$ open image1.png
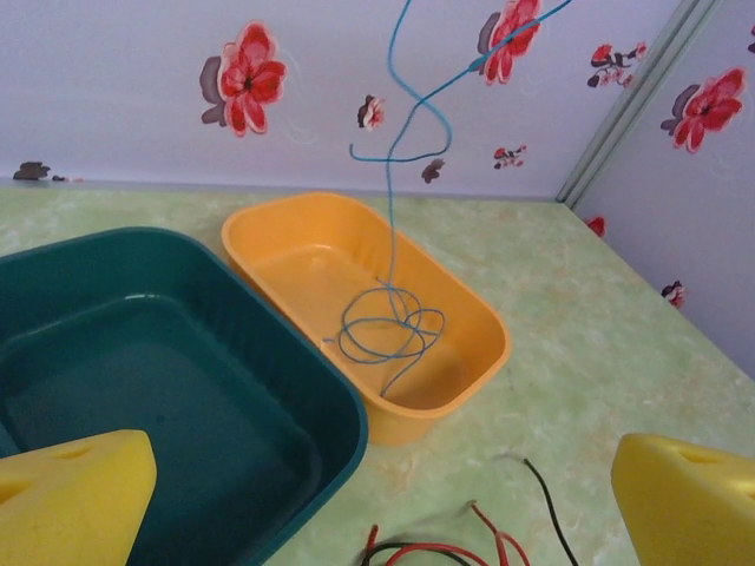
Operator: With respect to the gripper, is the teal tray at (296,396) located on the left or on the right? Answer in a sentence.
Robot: Horizontally, the teal tray at (296,396) is offset from the gripper to the left.
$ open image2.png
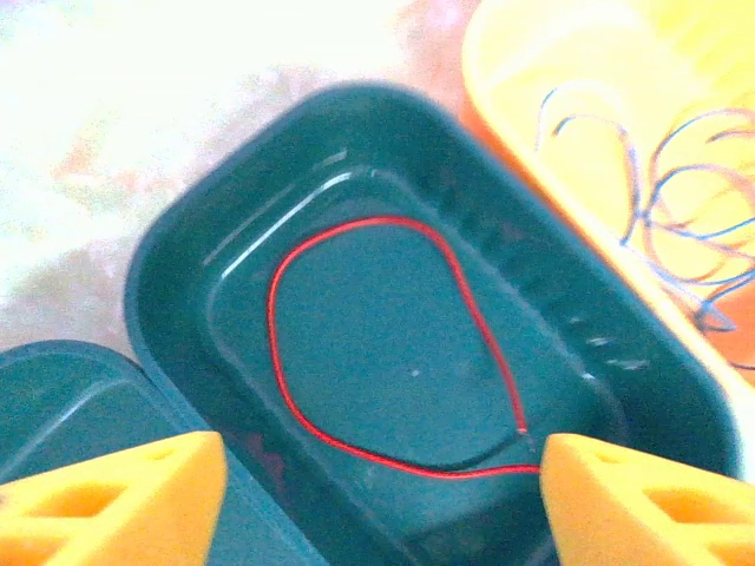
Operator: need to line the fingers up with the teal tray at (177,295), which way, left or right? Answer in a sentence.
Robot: The lateral correction needed for the teal tray at (177,295) is to the left.
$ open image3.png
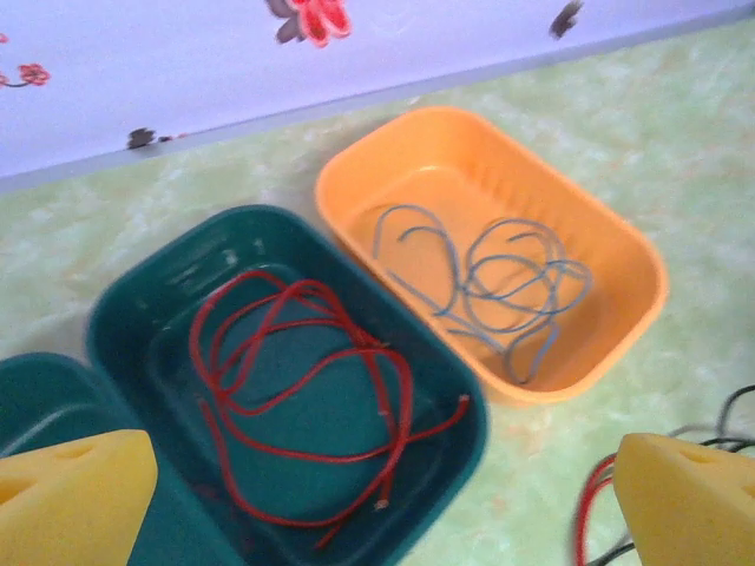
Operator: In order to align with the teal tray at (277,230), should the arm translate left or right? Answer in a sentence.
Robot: Measured against the claw, the teal tray at (277,230) lies left.
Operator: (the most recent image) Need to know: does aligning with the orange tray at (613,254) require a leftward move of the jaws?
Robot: no
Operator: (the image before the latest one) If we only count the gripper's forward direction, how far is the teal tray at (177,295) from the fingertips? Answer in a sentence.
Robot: The teal tray at (177,295) lies ahead of the gripper tips, along the gripper axis, by 111 millimeters.
